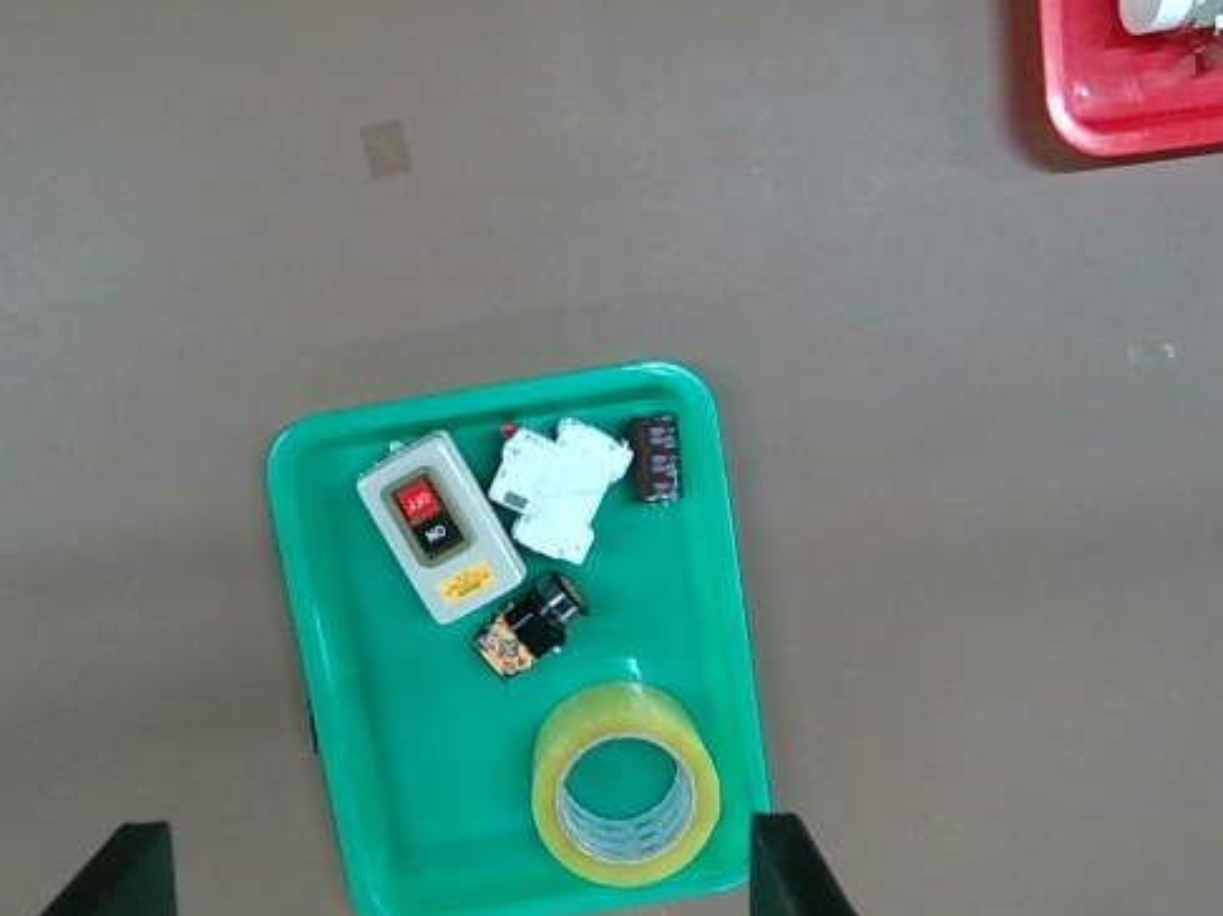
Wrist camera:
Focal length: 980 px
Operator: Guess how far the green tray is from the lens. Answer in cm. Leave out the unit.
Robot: 61.6
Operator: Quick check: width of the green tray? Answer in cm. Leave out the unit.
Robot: 26.2
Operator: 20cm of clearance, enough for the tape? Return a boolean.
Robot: true
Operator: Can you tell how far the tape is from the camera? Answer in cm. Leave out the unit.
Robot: 58.8
